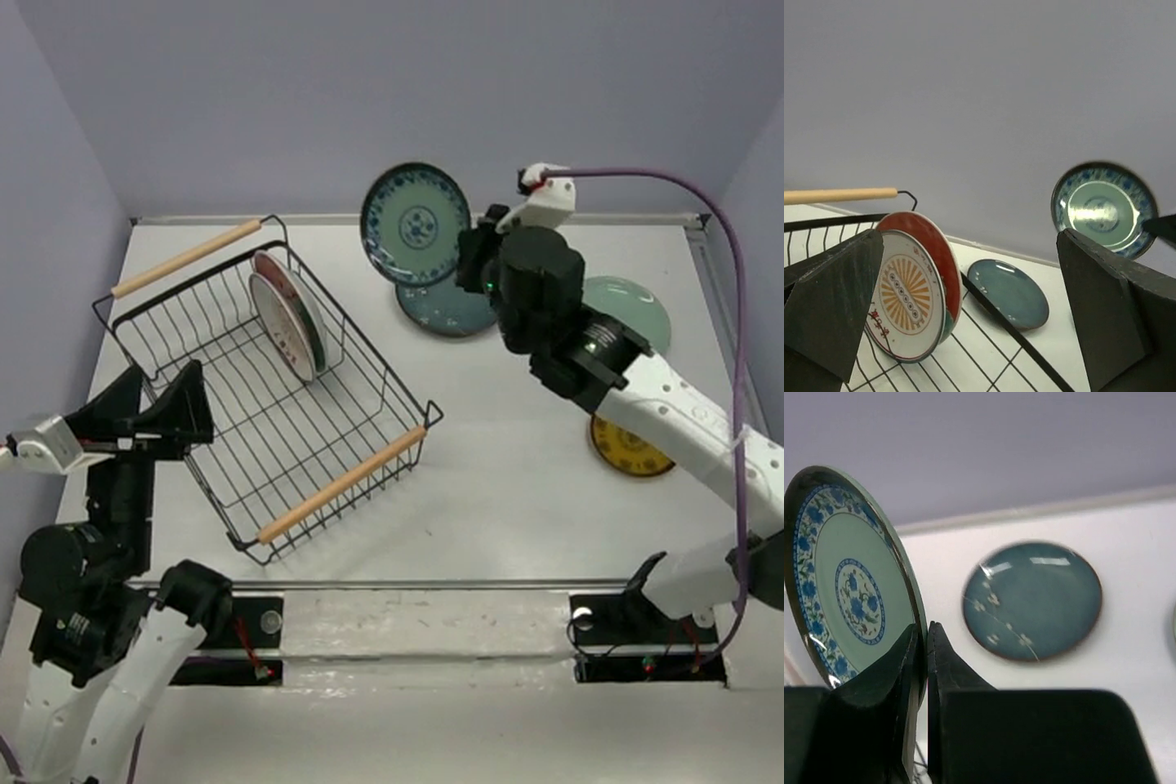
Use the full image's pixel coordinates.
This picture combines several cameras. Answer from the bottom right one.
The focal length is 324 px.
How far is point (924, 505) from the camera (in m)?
0.65
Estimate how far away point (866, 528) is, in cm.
16.6
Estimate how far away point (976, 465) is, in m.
0.54
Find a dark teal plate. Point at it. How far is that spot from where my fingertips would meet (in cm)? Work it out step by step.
Where the fingertips would meet: at (925, 632), depth ≈ 14.9 cm
Dark teal plate: at (1030, 598), depth ≈ 52.1 cm
Ahead = object depth - fingertip depth = 52.1 - 14.9 = 37.2 cm
Right of the fingertips ≈ 15.7 cm
Down from the fingertips ≈ -0.5 cm
Distance = √(ahead² + right² + down²) = √(37.2² + 15.7² + (-0.5)²) = 40.4 cm
